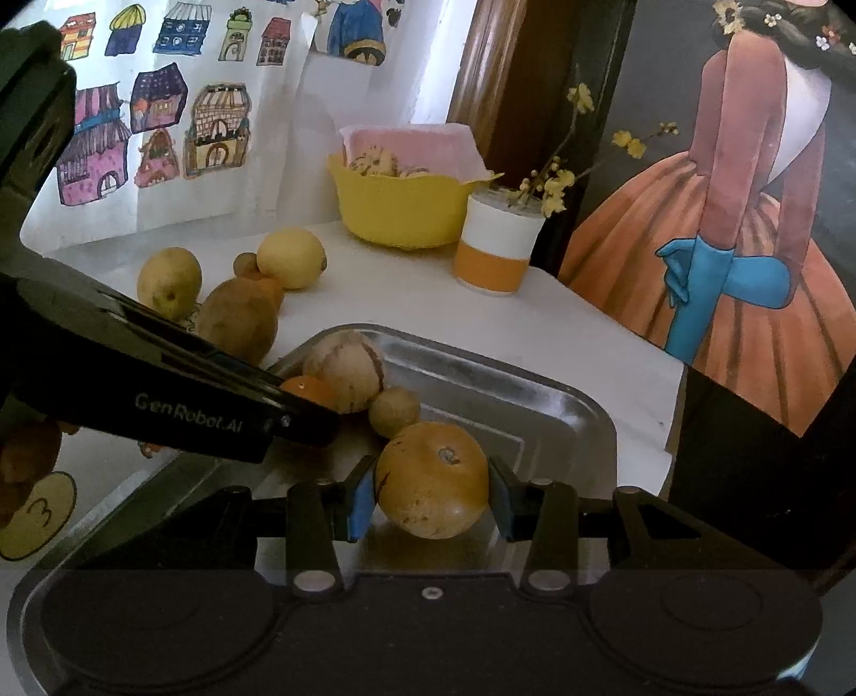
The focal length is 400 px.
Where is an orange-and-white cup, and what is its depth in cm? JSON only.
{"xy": [497, 240], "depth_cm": 37.4}
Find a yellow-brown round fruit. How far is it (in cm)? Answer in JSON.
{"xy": [432, 472], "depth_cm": 11.7}
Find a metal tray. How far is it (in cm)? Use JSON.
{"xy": [548, 431], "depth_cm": 23.4}
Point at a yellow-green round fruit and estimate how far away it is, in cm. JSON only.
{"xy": [292, 257], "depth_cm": 30.4}
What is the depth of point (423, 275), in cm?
41.3
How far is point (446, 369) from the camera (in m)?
0.264
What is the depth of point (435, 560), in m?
0.153
